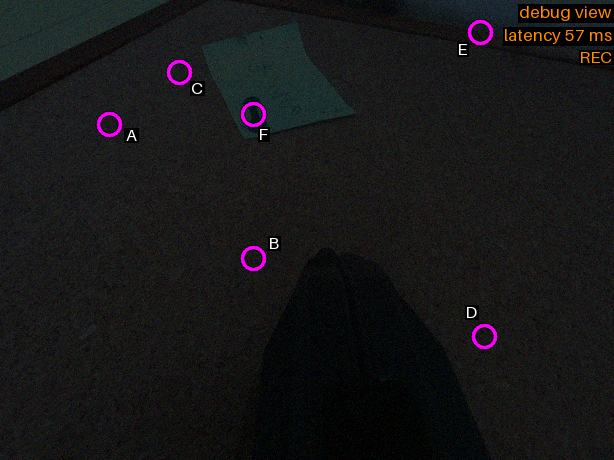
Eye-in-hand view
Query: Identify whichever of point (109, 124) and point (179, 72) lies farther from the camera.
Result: Point (179, 72) lies farther out.
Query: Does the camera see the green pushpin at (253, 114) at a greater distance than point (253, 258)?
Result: Yes.
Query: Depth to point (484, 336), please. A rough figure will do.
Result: That's 10 centimetres.
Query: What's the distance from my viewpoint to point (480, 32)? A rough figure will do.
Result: Looks like 22 centimetres.
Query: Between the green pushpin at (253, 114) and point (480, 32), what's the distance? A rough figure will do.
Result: Around 16 centimetres.
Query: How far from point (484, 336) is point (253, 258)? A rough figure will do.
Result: ~7 centimetres
